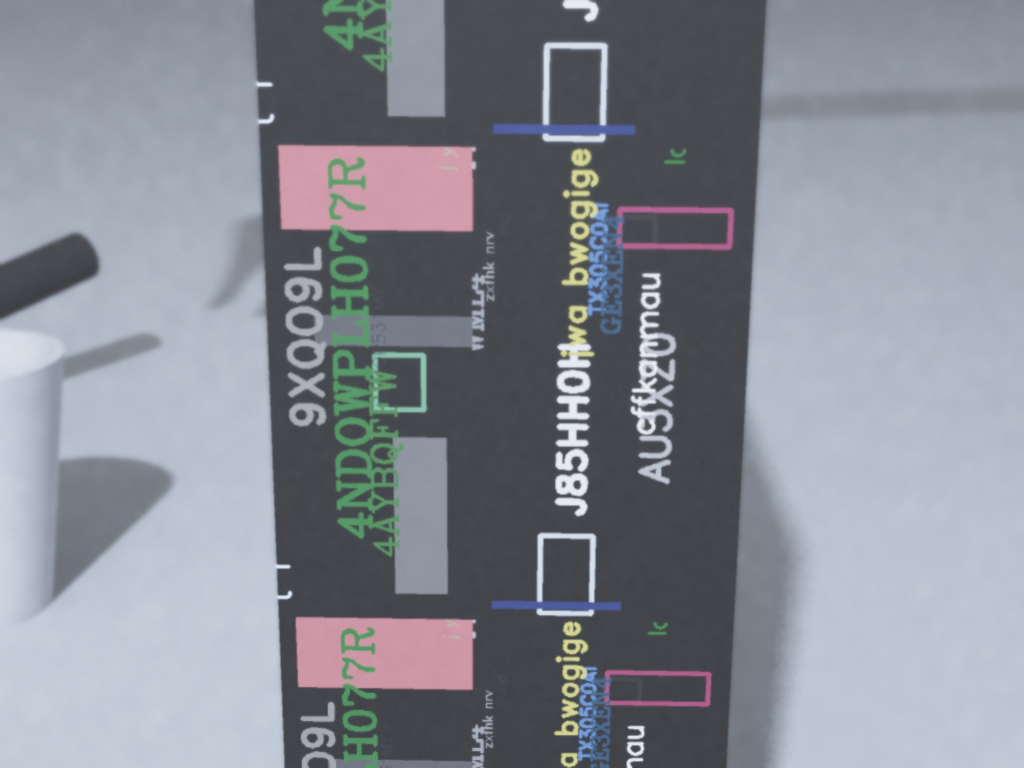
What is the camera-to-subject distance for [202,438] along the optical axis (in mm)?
655

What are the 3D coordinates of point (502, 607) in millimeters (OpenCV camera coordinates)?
(-1, 27, 188)

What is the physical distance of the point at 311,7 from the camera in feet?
0.55

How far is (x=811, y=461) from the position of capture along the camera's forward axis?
2.077 ft

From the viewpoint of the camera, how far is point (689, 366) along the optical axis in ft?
0.59

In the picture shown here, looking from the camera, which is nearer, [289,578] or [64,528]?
[289,578]

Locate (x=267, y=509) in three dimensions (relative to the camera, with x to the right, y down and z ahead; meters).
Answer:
(-0.090, 0.046, 0.579)

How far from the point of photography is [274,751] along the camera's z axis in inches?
16.28

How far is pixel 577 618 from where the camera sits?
0.619ft

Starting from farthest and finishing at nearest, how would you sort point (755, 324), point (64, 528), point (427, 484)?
1. point (755, 324)
2. point (64, 528)
3. point (427, 484)

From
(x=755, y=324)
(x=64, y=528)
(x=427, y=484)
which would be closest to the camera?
(x=427, y=484)

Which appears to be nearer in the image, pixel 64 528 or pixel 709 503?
pixel 709 503

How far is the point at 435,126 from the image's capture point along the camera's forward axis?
0.563 feet

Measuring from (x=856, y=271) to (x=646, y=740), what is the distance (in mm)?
804

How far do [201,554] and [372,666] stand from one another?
1.180ft

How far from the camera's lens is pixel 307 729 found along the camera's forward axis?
19.4 centimetres

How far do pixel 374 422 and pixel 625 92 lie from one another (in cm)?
4.7

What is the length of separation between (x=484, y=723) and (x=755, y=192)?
0.07 m

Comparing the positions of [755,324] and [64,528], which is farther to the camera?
[755,324]

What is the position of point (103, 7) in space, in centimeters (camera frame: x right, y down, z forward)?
(-87.1, -80.3, 334.6)

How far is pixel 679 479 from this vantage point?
0.601 ft

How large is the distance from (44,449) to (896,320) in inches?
20.32
